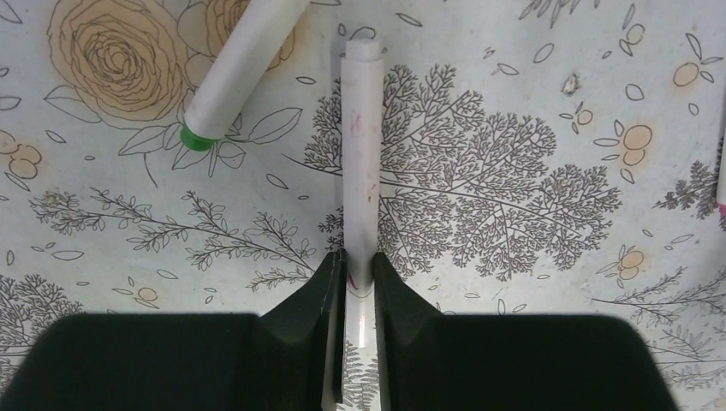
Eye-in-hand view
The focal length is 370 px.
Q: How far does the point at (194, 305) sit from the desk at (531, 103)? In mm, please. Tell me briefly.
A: Just about 155 millimetres.
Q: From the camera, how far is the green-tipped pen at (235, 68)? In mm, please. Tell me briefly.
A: I'd say 107 millimetres.
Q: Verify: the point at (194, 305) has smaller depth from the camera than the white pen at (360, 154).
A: No
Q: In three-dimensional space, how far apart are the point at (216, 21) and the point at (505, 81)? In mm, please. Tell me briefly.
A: The distance is about 93 millimetres.
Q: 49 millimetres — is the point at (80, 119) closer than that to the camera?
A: No
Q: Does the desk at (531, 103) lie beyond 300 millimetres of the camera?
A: No
